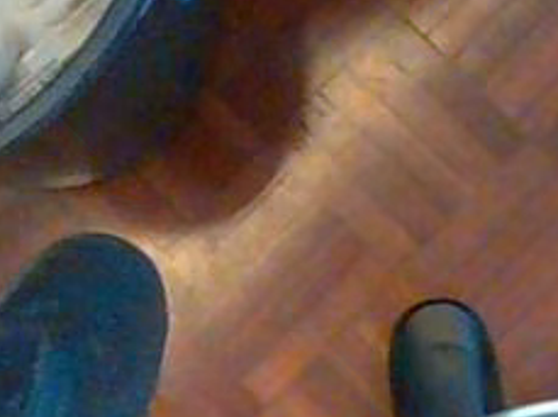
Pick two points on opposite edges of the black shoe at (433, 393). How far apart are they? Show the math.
Physical size ≈ 6.6 cm
Edges: (394, 400), (497, 382)
Size in the image = √((497 - 394)² + (400 - 382)²) = 105 px
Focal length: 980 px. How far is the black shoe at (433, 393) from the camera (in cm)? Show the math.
Distance from the camera = focal length × physical size / size in the image = 980 × 6.6 / 105 = 61.6 cm
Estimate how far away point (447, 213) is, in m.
0.635
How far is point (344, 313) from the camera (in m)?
0.636
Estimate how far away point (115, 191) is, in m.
0.646
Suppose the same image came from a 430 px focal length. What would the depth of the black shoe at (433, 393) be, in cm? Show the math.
Distance from the camera = focal length × physical size / size in the image = 430 × 6.6 / 105 = 27.0 cm
